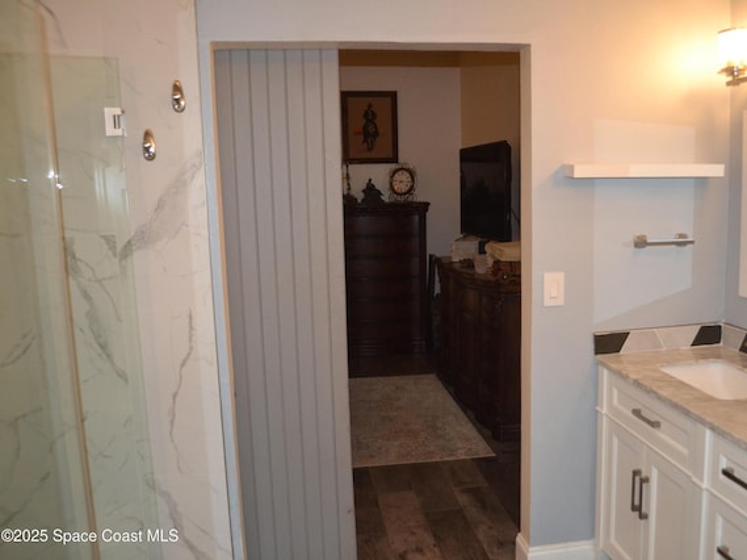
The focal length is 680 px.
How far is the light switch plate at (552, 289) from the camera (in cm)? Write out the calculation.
Opposite edges: (554, 271), (554, 306)
Actual size ≈ 13.2 cm
Apparent size = 306 - 271 = 35 px
Distance from the camera = focal length × actual size / apparent size = 680 × 13.2 / 35 = 256.5 cm
